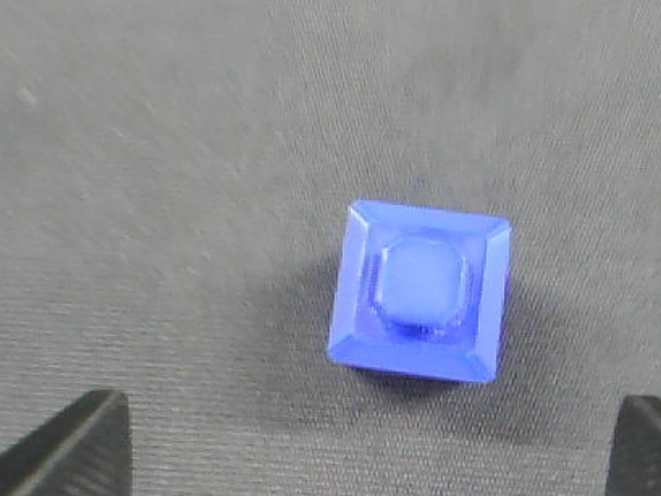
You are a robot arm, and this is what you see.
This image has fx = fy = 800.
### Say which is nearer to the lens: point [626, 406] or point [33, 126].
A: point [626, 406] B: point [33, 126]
A

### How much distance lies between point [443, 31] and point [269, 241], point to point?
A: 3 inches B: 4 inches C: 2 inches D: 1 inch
B

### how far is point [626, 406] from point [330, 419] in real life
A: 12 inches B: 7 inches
B

